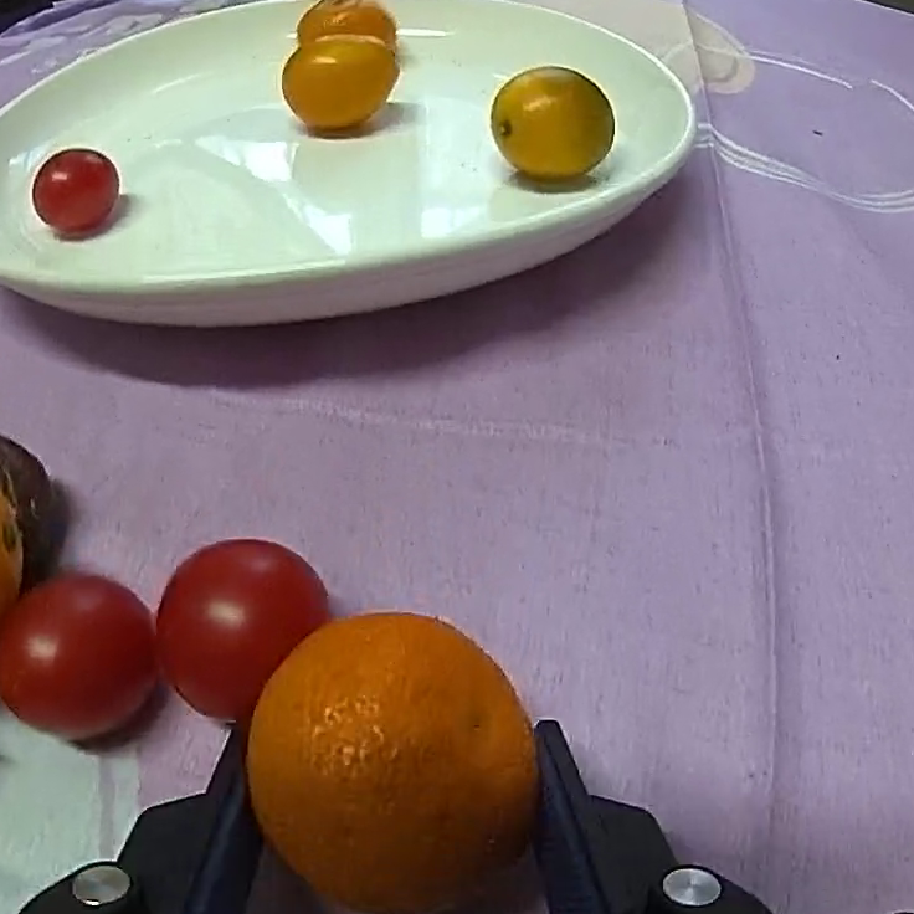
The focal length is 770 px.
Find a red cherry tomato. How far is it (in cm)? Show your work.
Pixel: (240, 606)
Endpoints: (174, 688), (288, 549)
Apparent size = √((288 − 174)² + (688 − 549)²) = 180 px
Actual size ≈ 2.9 cm
Depth = focal length × actual size ÷ apparent size = 770 × 2.9 ÷ 180 = 12.4 cm
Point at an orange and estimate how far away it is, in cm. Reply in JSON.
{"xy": [391, 769], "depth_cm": 9.3}
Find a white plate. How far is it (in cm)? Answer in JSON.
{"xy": [246, 220], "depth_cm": 21.8}
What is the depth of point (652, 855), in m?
0.085
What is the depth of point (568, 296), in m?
0.194
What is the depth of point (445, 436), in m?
0.168
